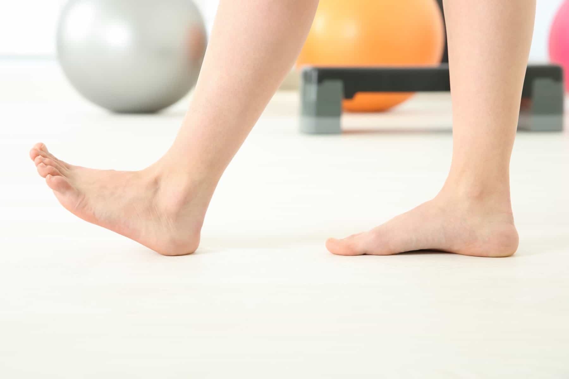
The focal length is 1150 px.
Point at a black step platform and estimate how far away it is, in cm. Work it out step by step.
Pixel: (419, 80)
Edge pixels: (300, 91), (562, 96)
Apparent size = sqrt((562 - 300)^2 + (96 - 91)^2) = 262 px
Real size ≈ 68.0 cm
Distance = focal length * real size / apparent size = 1150 * 68.0 / 262 = 298.5 cm
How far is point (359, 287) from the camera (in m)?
1.379
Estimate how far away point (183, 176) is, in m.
1.518
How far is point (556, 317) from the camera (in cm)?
128.2
